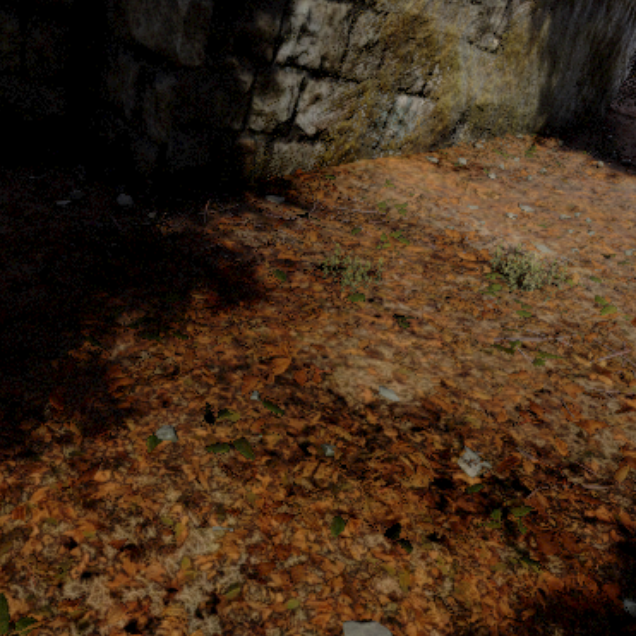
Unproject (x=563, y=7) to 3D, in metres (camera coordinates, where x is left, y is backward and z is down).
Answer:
(-2.09, -5.48, -2.64)

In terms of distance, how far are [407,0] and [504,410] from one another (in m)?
3.25

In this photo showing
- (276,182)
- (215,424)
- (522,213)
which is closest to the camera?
(215,424)

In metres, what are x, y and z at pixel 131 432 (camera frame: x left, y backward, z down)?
(0.59, -1.65, 0.36)

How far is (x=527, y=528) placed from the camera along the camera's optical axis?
1599mm

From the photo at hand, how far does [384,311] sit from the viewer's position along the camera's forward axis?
2629mm

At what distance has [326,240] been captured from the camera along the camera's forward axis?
3.34 m

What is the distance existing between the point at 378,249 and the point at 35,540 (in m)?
2.50

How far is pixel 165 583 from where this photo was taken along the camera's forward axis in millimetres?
1228

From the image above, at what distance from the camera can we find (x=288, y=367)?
2094 mm

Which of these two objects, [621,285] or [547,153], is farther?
[547,153]

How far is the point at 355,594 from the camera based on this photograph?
133 centimetres

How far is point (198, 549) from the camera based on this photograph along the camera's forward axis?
132cm

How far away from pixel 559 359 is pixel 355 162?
8.76 ft

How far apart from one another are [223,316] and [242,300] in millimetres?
162

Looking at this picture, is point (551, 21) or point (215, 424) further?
point (551, 21)

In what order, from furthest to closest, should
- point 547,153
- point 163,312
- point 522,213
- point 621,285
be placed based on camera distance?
1. point 547,153
2. point 522,213
3. point 621,285
4. point 163,312

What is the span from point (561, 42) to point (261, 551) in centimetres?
588

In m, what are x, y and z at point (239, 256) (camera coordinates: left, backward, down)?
(0.43, -2.96, -0.31)

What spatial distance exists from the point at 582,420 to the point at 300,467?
1.13 m

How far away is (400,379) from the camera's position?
6.99 ft

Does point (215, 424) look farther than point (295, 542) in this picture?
Yes

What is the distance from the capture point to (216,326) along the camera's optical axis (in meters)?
2.27
